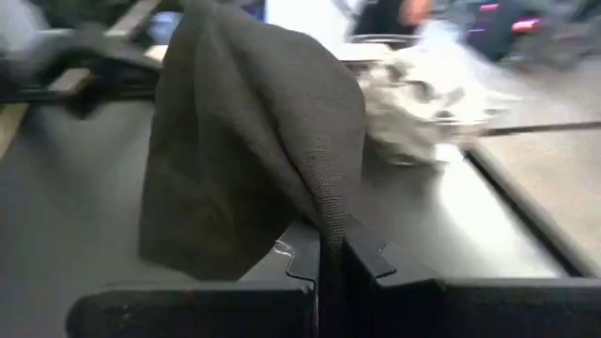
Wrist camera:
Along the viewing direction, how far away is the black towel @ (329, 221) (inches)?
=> Roughly 3.4 inches from the viewpoint.
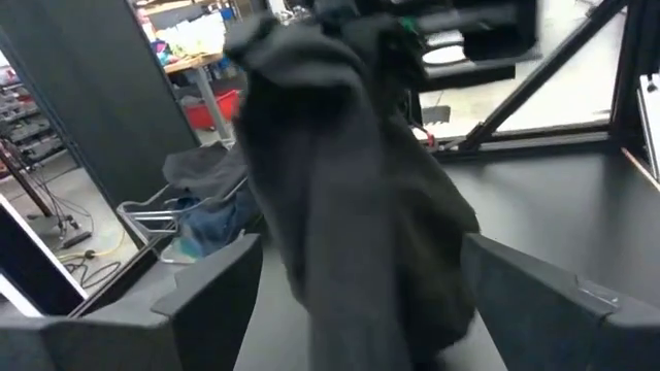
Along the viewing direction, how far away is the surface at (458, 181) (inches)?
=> Roughly 20.7 inches from the viewpoint.
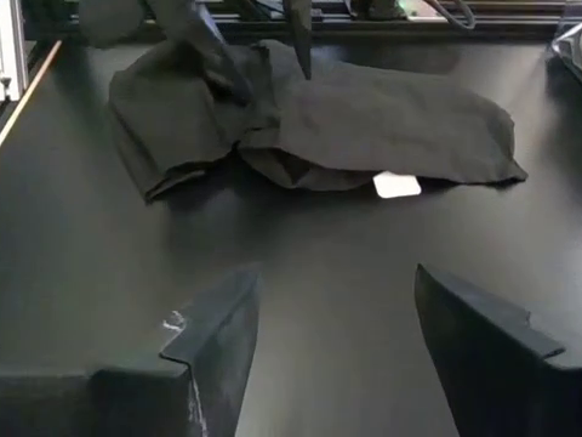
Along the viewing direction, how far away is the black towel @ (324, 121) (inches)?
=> Roughly 11.3 inches from the viewpoint.
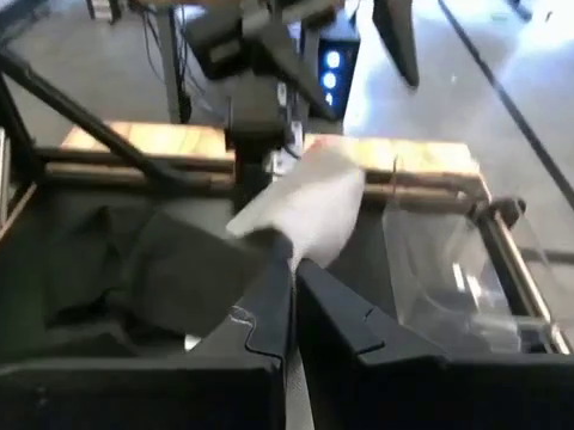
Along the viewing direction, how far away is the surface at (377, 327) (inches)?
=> Roughly 2.7 inches from the viewpoint.
